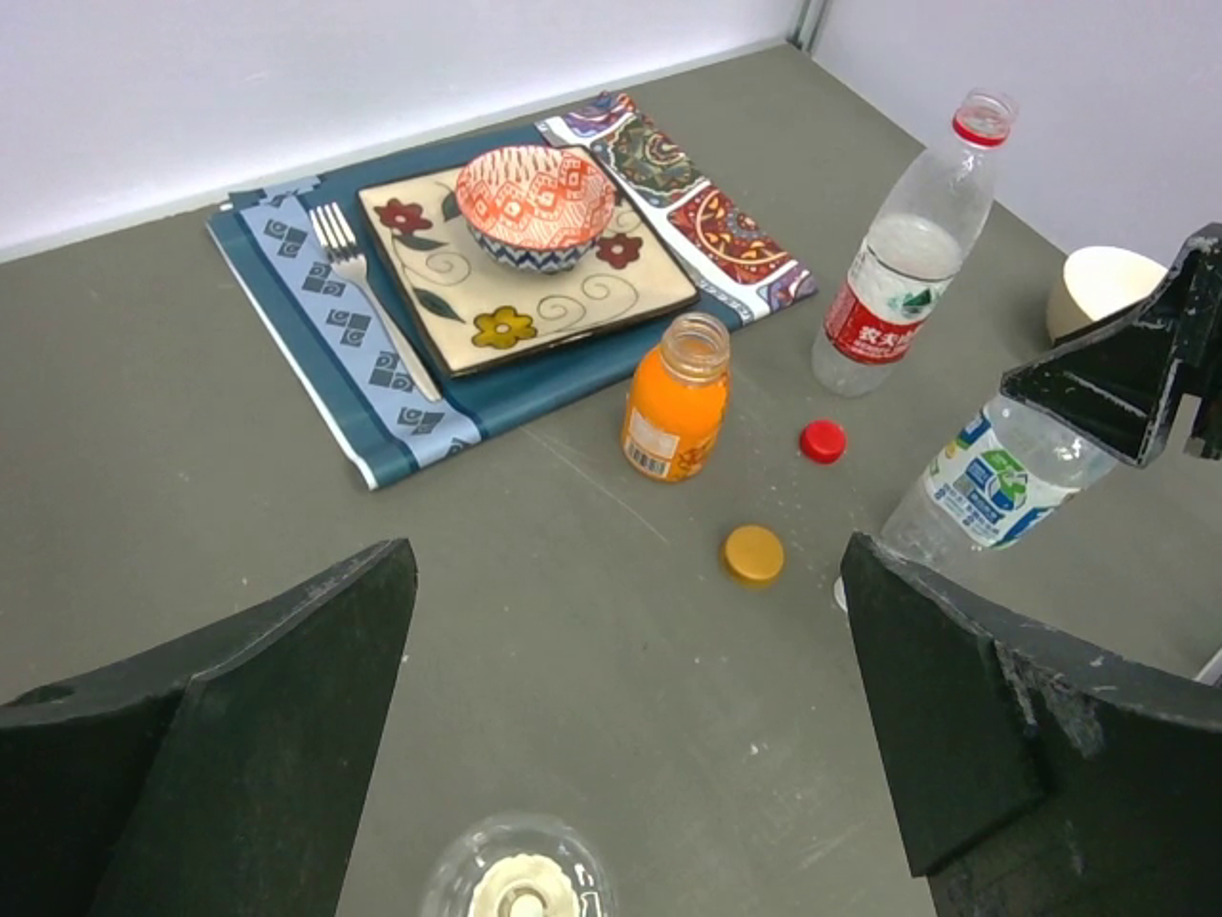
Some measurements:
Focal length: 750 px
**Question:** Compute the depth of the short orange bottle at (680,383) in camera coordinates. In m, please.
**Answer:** Approx. 0.436 m

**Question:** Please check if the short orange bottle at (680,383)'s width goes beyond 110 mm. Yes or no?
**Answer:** No

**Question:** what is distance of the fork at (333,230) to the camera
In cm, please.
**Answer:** Approx. 57.9 cm

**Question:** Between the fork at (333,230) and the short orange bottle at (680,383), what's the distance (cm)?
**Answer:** Approx. 32.5 cm

